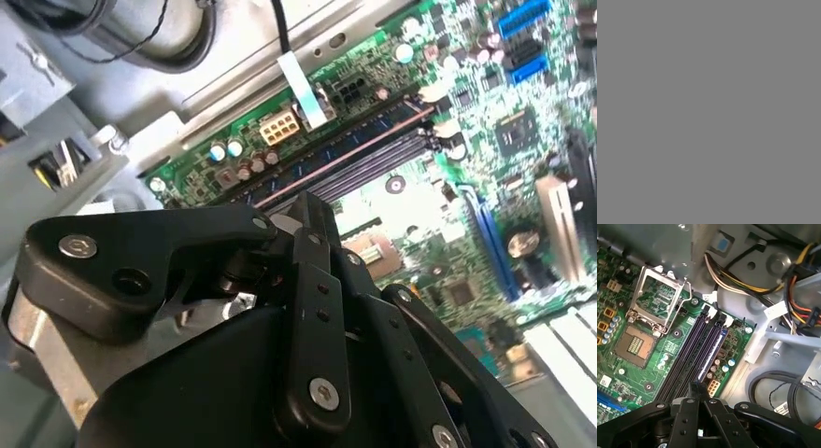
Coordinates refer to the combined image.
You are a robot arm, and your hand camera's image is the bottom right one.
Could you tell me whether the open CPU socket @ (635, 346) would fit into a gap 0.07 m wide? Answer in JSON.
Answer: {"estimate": true}
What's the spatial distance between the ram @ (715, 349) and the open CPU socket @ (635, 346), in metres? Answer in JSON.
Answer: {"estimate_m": 0.096}
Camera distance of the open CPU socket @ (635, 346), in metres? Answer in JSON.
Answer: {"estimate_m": 0.224}
